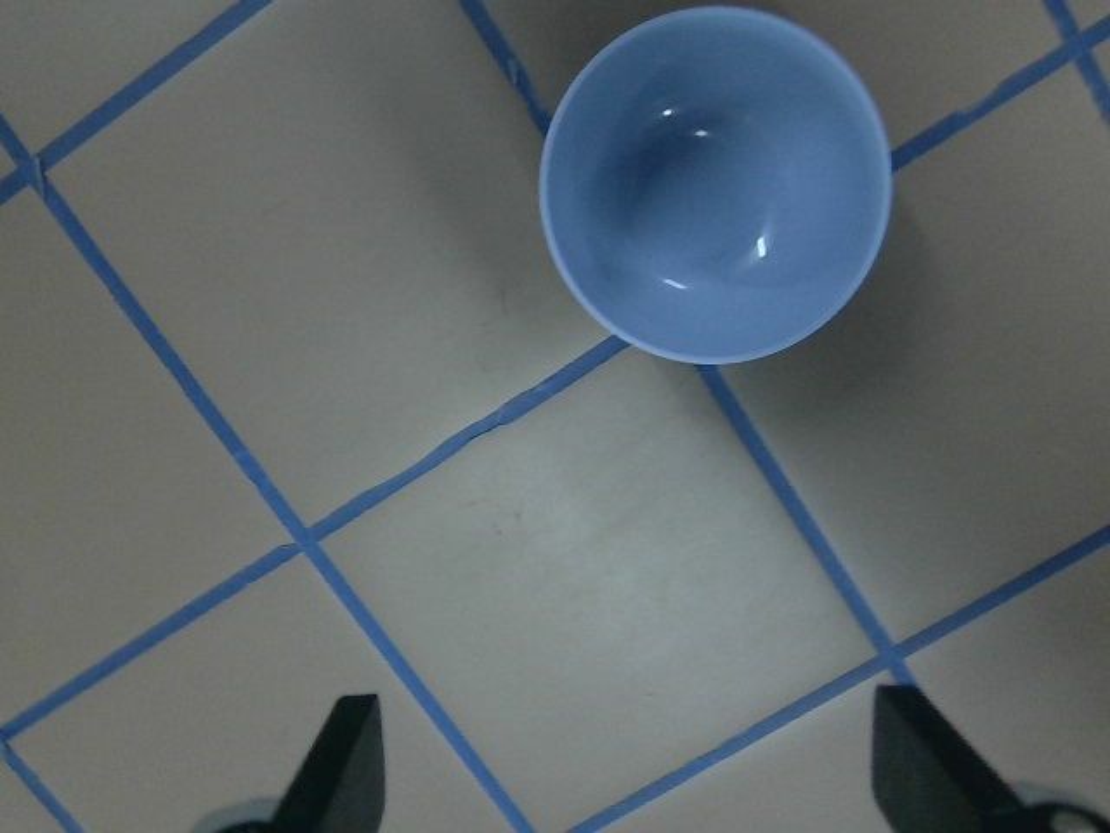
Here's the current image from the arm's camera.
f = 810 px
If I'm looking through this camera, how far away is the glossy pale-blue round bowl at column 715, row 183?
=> Roughly 16.3 in.
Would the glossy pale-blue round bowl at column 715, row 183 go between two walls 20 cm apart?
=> Yep.
